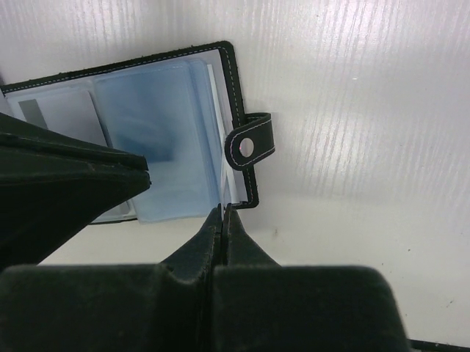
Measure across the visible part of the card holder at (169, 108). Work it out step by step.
Actual size ≈ 10.2 cm
Edges: (127, 61), (158, 220)
Apparent size = sqrt((158 - 127)^2 + (220 - 61)^2) = 162 px
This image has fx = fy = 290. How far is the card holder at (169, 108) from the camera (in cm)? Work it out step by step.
Depth = focal length * actual size / apparent size = 290 * 10.2 / 162 = 18.3 cm
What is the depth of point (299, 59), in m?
0.16
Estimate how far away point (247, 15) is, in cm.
15.5
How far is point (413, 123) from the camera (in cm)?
16.7
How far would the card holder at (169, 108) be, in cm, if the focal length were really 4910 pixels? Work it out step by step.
Depth = focal length * actual size / apparent size = 4910 * 10.2 / 162 = 309.1 cm
